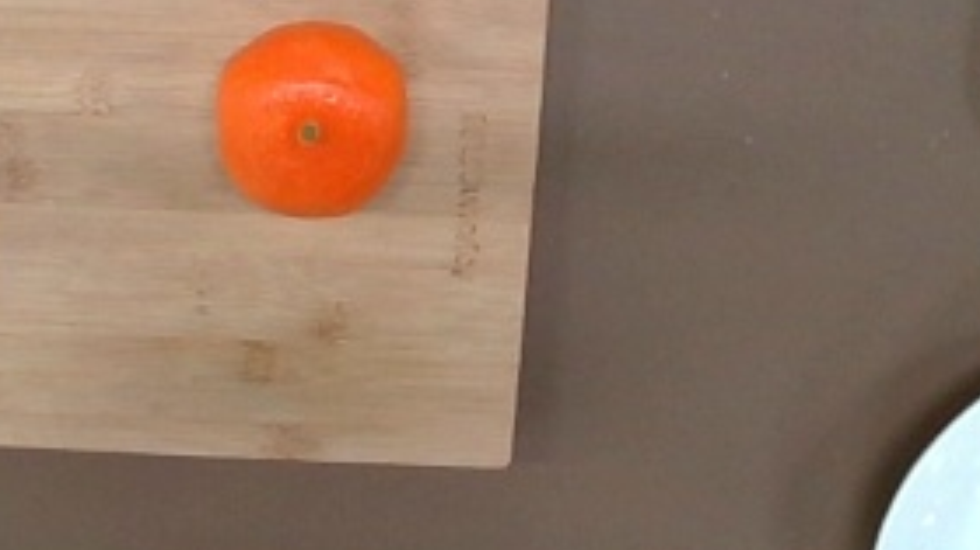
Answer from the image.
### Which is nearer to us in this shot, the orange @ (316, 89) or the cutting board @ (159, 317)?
orange

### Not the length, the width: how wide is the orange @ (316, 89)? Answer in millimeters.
67

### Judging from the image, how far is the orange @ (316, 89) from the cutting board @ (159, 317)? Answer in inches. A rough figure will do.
5

